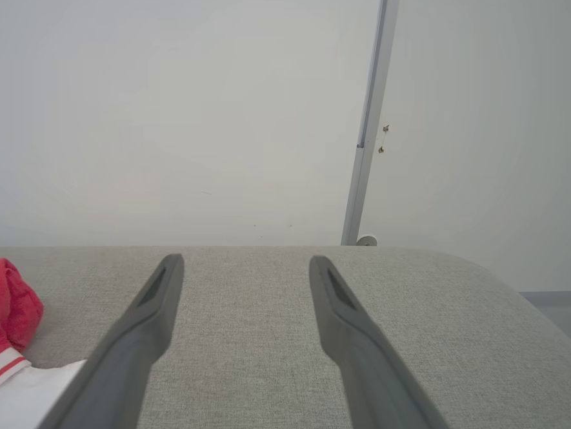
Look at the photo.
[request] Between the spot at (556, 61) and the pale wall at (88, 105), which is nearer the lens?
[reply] The pale wall at (88, 105).
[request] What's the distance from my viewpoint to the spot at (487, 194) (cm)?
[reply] 69.6 centimetres.
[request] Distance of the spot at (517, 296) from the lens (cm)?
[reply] 39.0 centimetres.
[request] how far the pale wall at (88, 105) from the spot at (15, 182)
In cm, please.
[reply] 18.6 centimetres.
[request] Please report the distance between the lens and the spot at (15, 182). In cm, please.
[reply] 46.9 centimetres.
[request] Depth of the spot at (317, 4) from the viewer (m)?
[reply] 0.456 metres.
